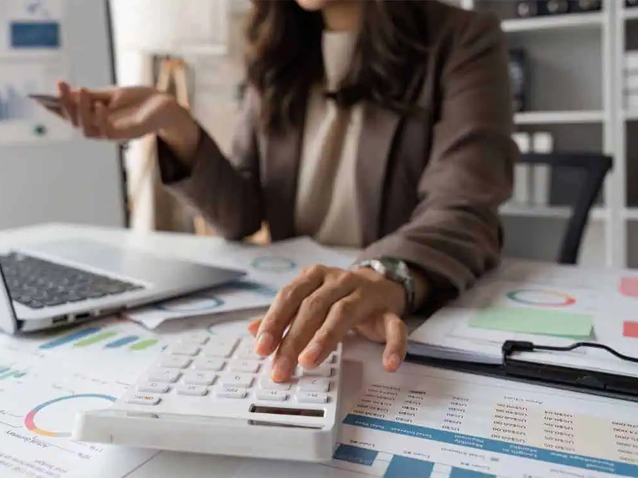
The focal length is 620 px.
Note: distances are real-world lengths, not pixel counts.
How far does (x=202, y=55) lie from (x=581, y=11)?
143 centimetres

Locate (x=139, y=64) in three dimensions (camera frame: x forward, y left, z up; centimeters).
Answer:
(238, 69, 68)

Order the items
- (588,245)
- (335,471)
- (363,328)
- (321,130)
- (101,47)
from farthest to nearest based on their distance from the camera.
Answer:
(588,245) > (101,47) > (321,130) > (363,328) > (335,471)

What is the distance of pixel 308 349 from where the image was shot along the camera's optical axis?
0.41m

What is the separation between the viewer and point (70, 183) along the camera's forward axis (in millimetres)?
1414

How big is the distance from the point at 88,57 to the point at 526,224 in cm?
164

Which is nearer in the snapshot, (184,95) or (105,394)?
(105,394)

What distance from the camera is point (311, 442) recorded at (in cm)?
31

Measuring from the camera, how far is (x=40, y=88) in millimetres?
1311

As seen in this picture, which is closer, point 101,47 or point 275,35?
point 275,35

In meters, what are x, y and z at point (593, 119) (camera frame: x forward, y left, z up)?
(1.93, -0.85, 0.37)

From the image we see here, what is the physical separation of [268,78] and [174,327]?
24.8 inches

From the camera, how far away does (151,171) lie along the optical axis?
231 cm

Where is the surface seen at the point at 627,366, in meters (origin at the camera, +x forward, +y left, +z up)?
(0.42, -0.21, -0.09)

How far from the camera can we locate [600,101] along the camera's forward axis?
2.12m

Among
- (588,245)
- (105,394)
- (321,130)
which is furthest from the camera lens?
(588,245)

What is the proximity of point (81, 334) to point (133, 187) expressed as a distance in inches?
77.6

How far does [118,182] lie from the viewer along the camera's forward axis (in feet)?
4.87

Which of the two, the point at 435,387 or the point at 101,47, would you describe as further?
the point at 101,47

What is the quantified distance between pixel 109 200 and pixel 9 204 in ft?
0.79

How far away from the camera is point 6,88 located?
1.28 metres

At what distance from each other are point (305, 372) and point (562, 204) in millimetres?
1887

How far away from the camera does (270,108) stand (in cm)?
105
